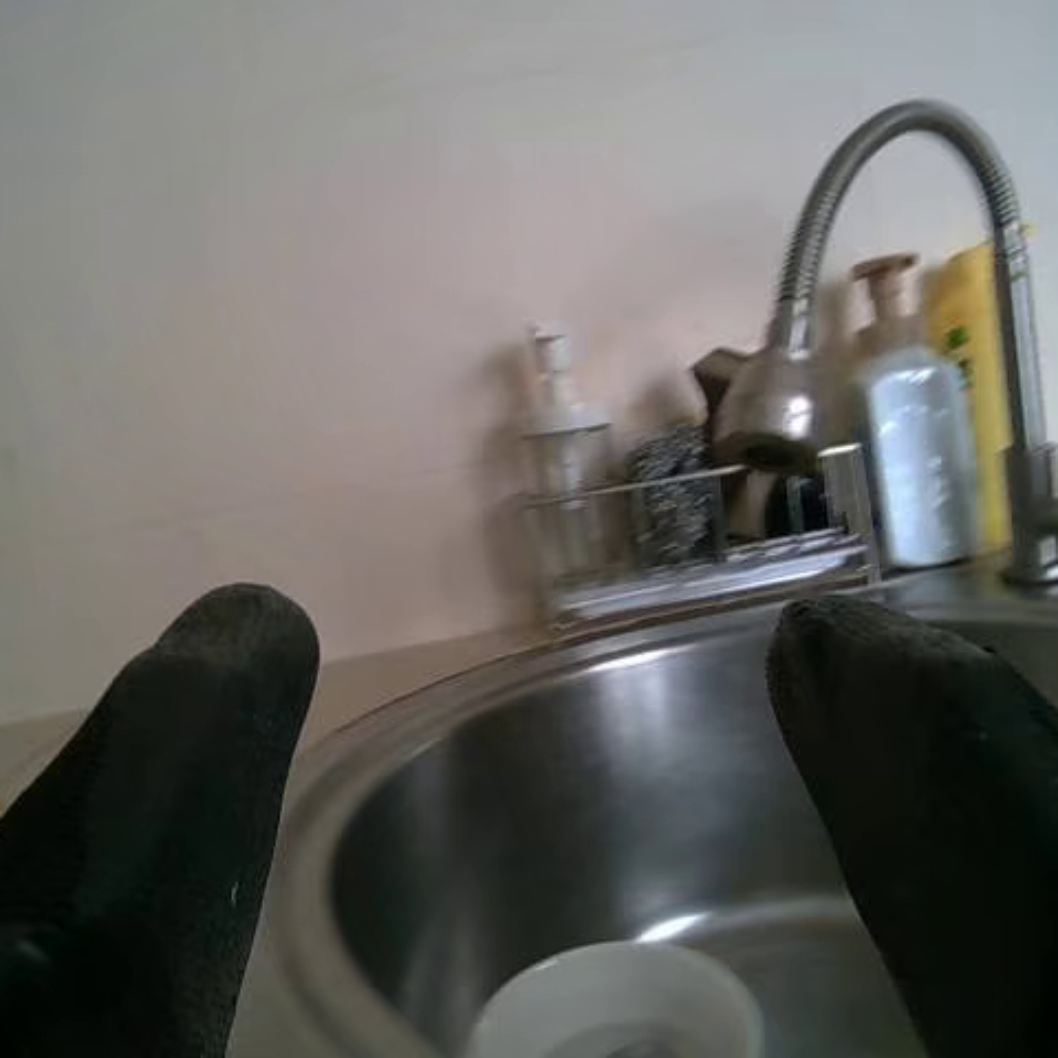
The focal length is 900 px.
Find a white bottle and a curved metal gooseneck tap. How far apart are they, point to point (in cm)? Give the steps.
White bottle: at (915, 428), depth ≈ 52.4 cm
Curved metal gooseneck tap: at (770, 406), depth ≈ 33.7 cm
Offset across the image ≈ 14.6 cm
Depth offset = 52.4 - 33.7 = 18.7 cm
Total distance = √(offset across the image² + depth offset²) = √(14.6² + 18.7²) = 23.7 cm
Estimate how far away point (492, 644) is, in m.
0.550
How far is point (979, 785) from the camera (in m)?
0.066
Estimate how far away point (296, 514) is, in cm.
57.6
